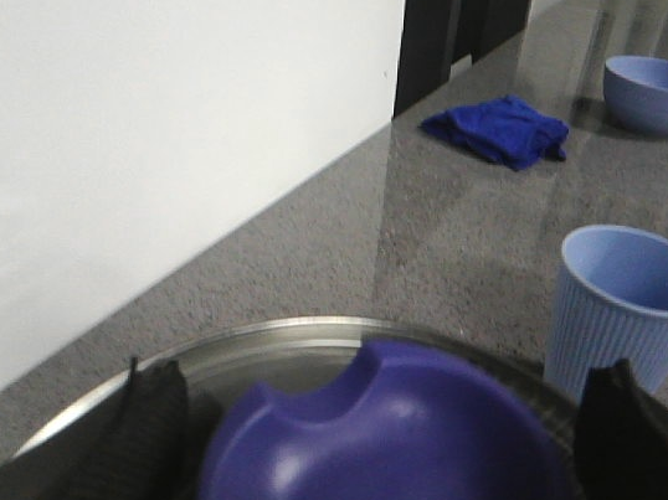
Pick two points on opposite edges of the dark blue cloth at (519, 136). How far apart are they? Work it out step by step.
Real span ≈ 13.6 cm
Edge pixels: (457, 108), (563, 156)
Apparent span = √((563 - 457)² + (156 - 108)²) = 116 px
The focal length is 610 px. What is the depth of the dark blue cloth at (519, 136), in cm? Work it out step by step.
Depth = focal length · real span / apparent span = 610 · 13.6 / 116 = 71.5 cm
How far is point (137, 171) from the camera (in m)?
0.39
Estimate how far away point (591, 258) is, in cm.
37.2
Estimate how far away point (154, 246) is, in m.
0.43
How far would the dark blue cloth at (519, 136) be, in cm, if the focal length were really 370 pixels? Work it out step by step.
Depth = focal length · real span / apparent span = 370 · 13.6 / 116 = 43.4 cm
